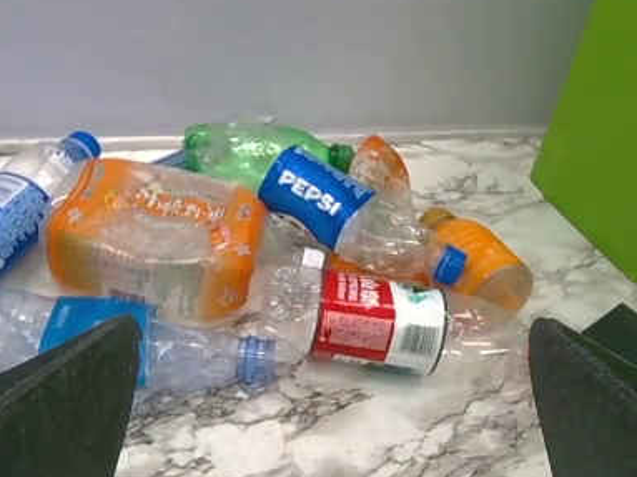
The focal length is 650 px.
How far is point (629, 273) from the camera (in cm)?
64.5
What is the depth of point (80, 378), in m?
0.118
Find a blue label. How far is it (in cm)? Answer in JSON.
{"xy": [303, 188], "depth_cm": 50.7}
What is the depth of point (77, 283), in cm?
46.0
